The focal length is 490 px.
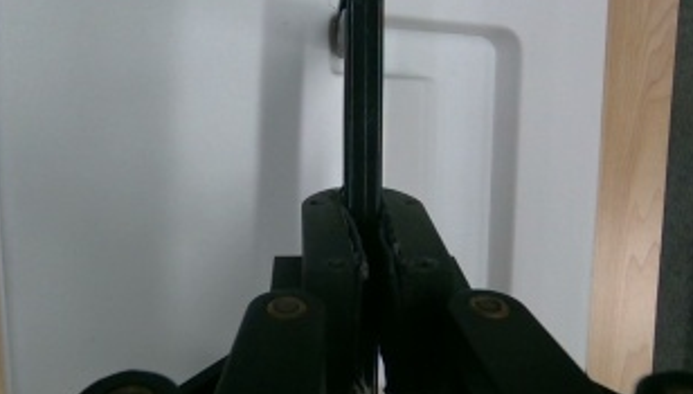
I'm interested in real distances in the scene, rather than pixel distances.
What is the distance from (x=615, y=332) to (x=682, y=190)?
983 millimetres

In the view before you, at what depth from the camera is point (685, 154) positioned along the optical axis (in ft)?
3.804

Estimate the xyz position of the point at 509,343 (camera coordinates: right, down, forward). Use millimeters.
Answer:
(21, 19, 65)

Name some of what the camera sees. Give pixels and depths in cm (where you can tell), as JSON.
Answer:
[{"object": "thin black handle", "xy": [361, 93], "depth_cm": 8.6}, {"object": "lid", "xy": [158, 160]}, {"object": "recessed rectangular panel", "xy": [455, 138]}]

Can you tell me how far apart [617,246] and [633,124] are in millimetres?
90

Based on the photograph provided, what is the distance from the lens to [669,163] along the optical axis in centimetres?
114.7

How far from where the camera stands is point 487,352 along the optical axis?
6.3cm

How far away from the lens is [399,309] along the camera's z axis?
7.6 cm

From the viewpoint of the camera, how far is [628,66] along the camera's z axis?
36.5cm

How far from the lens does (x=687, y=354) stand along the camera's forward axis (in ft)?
3.962

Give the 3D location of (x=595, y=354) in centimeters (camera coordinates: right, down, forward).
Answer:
(18.4, 11.7, 37.0)

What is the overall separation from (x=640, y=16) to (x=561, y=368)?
38.7 centimetres

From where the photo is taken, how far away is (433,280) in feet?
0.250

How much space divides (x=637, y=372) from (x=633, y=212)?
124 mm

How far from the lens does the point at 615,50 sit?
0.361 m
